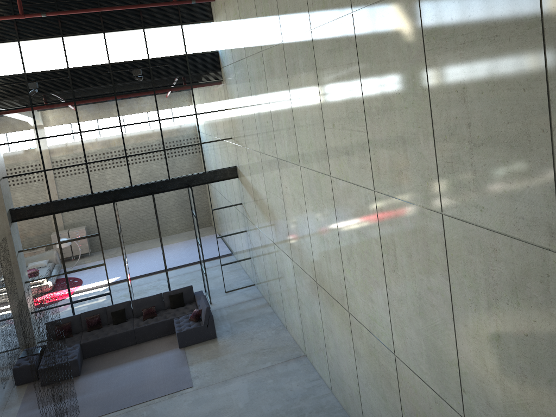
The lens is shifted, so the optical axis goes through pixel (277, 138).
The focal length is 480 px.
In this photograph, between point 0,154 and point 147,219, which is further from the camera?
point 147,219

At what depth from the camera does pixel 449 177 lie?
15.2 ft

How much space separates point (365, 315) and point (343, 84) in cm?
347

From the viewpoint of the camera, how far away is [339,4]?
624 centimetres

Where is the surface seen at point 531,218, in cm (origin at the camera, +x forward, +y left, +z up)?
(374, -199, -62)

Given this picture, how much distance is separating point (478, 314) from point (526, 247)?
1094 millimetres

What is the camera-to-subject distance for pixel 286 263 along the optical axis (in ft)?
36.0

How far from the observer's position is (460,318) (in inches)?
191

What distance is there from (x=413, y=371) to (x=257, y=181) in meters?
6.96

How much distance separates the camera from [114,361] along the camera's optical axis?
1168 centimetres

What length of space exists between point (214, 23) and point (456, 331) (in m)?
11.3

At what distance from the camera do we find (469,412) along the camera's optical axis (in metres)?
5.00

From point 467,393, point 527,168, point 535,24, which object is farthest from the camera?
point 467,393

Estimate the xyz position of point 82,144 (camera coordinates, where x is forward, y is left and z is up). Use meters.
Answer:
(13.26, 5.45, -0.16)

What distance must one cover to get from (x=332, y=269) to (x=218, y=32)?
27.0 ft

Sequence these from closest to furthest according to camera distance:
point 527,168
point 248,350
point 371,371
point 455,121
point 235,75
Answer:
point 527,168, point 455,121, point 371,371, point 248,350, point 235,75

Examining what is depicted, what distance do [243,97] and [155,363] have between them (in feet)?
22.2

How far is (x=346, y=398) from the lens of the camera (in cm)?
863

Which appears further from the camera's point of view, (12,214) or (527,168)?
(12,214)

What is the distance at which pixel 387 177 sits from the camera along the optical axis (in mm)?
5808

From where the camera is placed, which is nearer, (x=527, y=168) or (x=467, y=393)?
(x=527, y=168)

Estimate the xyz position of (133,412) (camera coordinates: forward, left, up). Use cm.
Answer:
(964, 293, -554)

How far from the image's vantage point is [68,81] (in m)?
13.1
